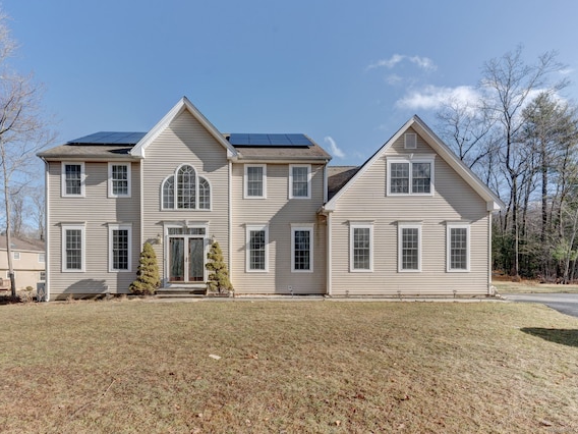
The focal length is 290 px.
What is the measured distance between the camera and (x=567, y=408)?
4054 millimetres

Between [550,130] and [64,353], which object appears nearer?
[64,353]

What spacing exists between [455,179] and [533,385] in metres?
10.6

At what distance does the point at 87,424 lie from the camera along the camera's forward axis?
3.33m

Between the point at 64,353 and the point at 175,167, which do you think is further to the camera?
the point at 175,167

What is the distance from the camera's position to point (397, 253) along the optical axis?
13403 millimetres

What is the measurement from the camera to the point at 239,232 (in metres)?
13.3

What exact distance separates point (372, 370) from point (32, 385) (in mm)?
5435

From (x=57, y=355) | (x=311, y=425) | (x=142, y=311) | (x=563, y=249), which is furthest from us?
(x=563, y=249)

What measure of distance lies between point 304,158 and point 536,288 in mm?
16466

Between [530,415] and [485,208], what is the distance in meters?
11.6

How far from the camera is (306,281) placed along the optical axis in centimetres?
1343

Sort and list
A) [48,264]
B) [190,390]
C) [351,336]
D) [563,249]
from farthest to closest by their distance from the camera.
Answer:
[563,249], [48,264], [351,336], [190,390]

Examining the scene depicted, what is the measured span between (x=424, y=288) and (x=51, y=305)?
15.8 meters

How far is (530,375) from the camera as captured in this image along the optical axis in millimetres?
5051

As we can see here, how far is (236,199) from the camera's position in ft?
44.1

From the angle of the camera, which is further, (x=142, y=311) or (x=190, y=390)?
(x=142, y=311)

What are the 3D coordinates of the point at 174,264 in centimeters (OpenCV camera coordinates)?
(-523, 215, 1290)

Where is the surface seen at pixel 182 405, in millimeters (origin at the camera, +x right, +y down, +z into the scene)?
(-1419, 2504, 3773)

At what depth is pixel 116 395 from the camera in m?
3.99

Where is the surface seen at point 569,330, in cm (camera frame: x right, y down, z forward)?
(739, 300, 805)

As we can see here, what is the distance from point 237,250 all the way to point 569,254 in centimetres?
2397

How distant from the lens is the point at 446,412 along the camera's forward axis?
3.82 metres
